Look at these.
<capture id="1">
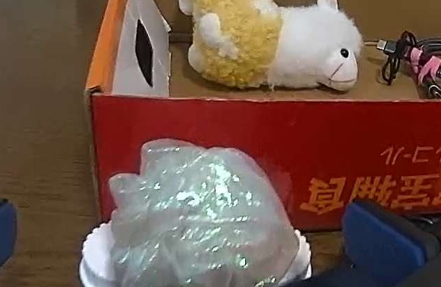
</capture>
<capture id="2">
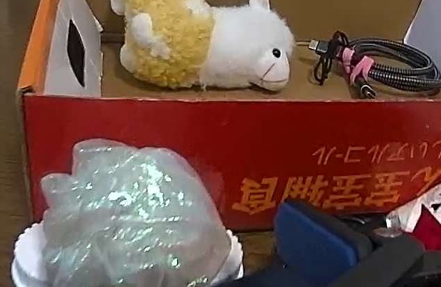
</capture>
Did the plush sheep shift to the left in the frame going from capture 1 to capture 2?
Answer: Yes.
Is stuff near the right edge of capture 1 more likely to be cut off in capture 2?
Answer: No.
